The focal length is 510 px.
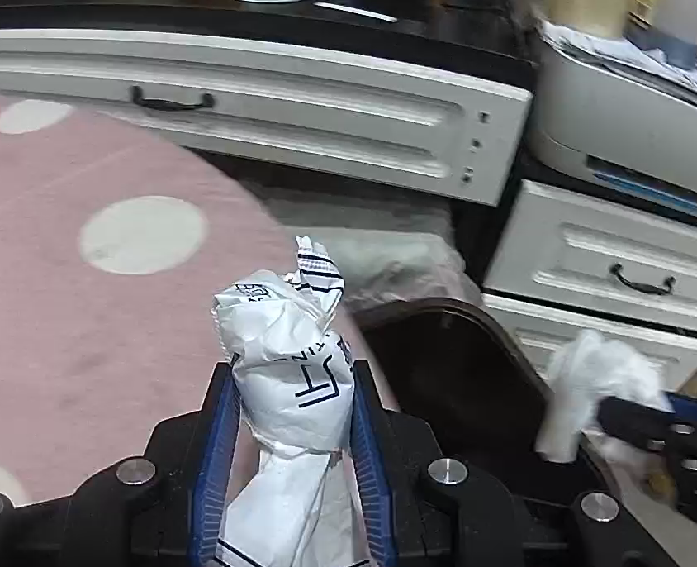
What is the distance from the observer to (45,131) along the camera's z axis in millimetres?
333

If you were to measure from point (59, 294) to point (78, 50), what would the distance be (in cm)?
44.4

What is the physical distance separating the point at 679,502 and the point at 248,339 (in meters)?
0.15

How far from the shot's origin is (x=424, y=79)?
0.48m

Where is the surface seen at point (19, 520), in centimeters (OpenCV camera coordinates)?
(-5.3, 4.1, 6.5)

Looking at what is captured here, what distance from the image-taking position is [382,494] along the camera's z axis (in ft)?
0.25

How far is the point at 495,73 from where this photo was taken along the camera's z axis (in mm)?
481

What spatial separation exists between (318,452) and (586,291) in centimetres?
63.7

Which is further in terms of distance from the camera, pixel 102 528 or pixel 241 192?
pixel 241 192

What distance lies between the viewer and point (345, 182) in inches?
28.92

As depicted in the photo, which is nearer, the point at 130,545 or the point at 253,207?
the point at 130,545

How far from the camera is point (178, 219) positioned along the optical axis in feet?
0.92

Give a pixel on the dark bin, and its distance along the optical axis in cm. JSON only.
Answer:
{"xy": [457, 355], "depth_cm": 51.4}

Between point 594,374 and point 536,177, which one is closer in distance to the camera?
point 594,374

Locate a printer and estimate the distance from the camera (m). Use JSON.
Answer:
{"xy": [672, 140], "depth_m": 0.446}

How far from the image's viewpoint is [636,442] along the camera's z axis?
17.8 centimetres

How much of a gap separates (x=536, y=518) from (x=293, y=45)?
1.706 ft

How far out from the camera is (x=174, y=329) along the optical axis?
0.22 meters

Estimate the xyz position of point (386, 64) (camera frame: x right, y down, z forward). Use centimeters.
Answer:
(4.3, -22.3, 48.6)
